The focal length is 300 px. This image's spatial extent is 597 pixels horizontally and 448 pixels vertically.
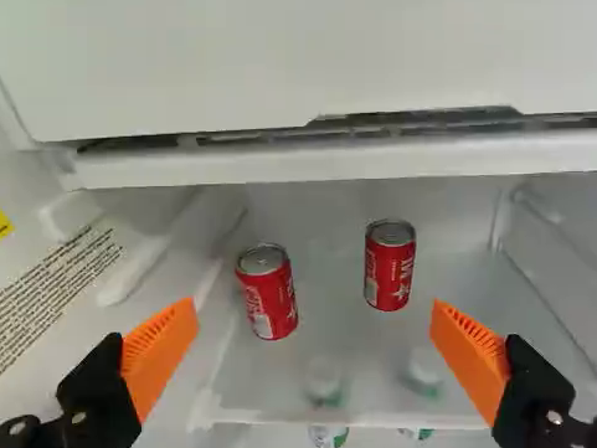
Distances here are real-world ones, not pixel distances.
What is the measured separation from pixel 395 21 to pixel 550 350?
1.214 ft

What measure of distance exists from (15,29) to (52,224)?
0.282 feet

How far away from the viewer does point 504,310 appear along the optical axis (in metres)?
0.356

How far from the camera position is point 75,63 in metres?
0.121

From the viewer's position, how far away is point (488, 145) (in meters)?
0.129

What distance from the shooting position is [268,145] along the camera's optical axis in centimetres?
14.3

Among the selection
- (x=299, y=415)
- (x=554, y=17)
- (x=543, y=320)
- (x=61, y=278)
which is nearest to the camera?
(x=554, y=17)

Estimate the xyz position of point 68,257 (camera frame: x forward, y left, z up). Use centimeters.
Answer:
(16.6, 12.3, -1.8)

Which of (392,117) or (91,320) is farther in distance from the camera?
(91,320)

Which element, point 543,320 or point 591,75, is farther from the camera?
point 543,320

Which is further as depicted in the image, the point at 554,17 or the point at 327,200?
the point at 327,200

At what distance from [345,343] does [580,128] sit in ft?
1.024

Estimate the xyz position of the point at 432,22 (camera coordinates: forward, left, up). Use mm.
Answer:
(103, -47, 70)

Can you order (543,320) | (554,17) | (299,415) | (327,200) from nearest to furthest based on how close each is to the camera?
(554,17) < (299,415) < (543,320) < (327,200)

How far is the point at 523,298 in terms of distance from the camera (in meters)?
0.357

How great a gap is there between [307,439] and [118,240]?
356mm

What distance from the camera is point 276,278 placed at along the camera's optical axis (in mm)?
294

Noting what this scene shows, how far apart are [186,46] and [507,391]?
17.6 centimetres

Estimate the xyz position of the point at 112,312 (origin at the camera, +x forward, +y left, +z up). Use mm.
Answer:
(192, 118, -56)

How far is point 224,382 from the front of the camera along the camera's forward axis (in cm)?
30.6

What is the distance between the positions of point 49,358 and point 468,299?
431 mm

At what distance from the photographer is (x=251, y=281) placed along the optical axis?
0.953ft

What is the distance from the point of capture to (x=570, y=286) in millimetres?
295
